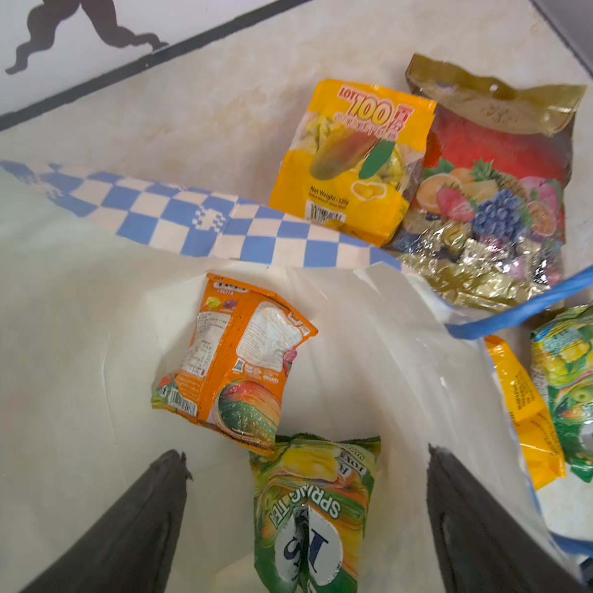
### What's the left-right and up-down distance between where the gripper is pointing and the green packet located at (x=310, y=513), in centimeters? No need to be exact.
1 cm right and 16 cm down

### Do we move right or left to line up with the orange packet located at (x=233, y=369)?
Left

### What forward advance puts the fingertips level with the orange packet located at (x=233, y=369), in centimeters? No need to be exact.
18 cm

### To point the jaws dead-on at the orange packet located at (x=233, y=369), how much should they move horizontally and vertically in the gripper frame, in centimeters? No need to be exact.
6 cm left and 12 cm down

